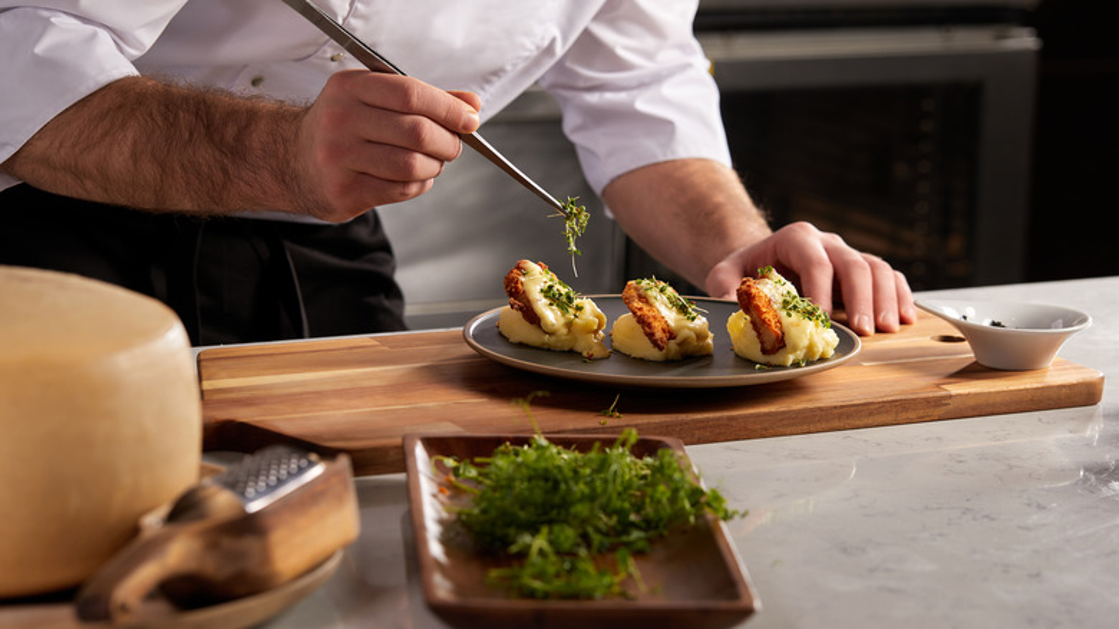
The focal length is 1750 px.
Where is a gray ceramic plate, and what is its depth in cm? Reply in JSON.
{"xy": [649, 369], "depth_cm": 114.8}
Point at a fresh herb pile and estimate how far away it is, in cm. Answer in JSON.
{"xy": [575, 514], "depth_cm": 89.6}
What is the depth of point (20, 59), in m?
1.260
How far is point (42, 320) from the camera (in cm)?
82.2
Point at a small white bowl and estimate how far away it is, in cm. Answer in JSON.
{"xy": [1010, 329], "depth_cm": 118.4}
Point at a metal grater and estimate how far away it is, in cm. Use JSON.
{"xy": [268, 476], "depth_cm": 84.6}
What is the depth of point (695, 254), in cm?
155.3
